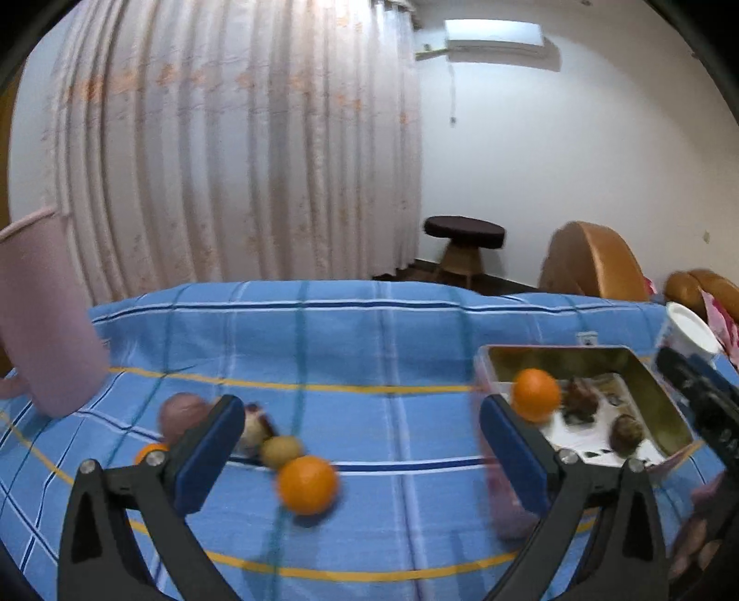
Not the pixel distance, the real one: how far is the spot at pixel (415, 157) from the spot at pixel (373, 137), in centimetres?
58.1 centimetres
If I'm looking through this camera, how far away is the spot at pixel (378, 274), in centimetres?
212.3 centimetres
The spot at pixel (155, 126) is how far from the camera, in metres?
0.572 metres
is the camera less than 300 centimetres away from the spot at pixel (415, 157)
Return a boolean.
true
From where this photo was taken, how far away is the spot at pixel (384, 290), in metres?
0.278 metres
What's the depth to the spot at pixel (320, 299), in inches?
10.7 inches
